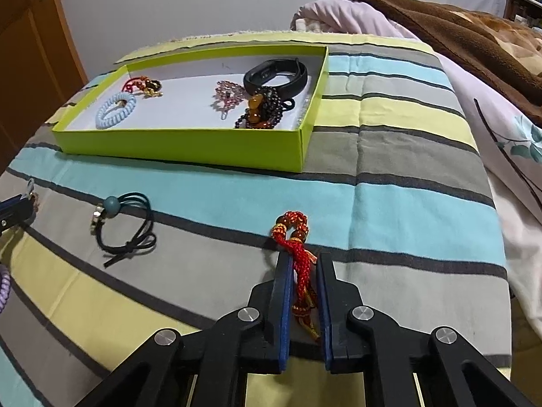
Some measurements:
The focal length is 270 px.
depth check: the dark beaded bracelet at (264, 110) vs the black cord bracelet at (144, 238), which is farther the dark beaded bracelet
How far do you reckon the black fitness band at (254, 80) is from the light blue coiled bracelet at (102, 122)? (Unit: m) 0.176 m
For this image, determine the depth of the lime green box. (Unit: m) 0.180 m
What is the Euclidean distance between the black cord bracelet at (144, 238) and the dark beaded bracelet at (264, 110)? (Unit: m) 0.123 m
